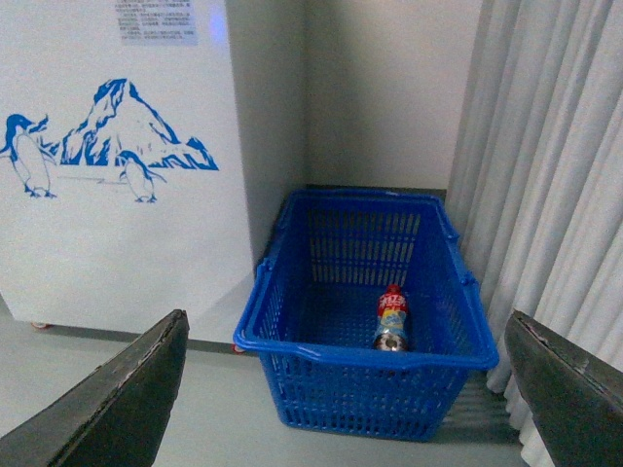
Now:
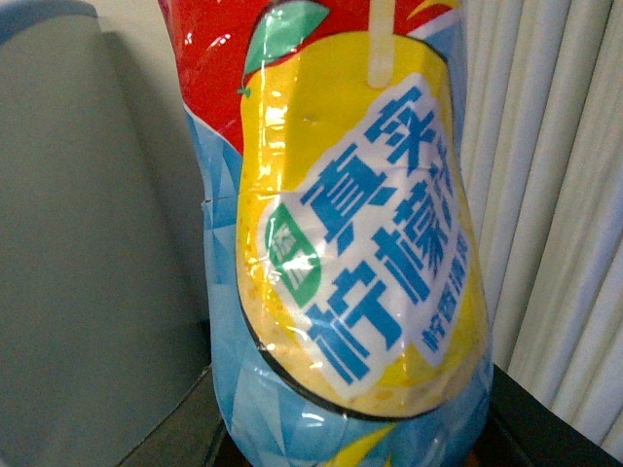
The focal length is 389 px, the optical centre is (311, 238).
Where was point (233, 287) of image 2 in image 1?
moved
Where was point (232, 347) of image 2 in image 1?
moved
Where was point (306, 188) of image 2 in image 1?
out of view
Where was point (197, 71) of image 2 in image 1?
moved
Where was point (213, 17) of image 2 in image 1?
moved
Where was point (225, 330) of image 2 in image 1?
moved
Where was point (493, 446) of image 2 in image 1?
on the gripper
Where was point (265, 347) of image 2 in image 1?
moved
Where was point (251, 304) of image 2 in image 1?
moved
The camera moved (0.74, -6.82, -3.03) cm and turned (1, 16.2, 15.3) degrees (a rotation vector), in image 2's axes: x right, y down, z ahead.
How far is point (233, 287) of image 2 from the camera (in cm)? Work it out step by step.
Match in image 1: it moved, so can't triangulate
Estimated depth ≈ 6.4 cm
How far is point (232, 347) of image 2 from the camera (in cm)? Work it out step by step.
Match in image 1: it moved, so can't triangulate
Estimated depth ≈ 6.3 cm
